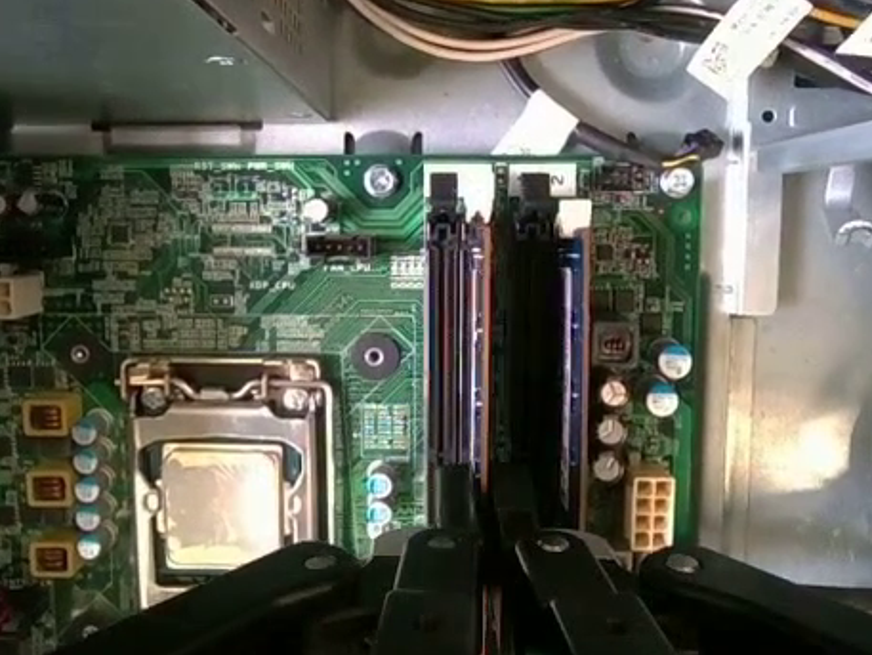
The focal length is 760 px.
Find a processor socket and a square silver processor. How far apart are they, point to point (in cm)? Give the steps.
Processor socket: at (235, 432), depth ≈ 18.8 cm
Square silver processor: at (222, 487), depth ≈ 18.9 cm
Gap in the image plane ≈ 1.5 cm
Depth gap = 18.9 - 18.8 = 0.1 cm
Distance = sqrt(gap in the image plane^2 + depth gap^2) = sqrt(1.5^2 + 0.1^2) = 1.5 cm
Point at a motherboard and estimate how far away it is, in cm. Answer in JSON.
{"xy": [107, 379], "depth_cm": 19.1}
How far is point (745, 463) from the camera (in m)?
0.206
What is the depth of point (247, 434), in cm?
18.8
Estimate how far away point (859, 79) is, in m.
0.177
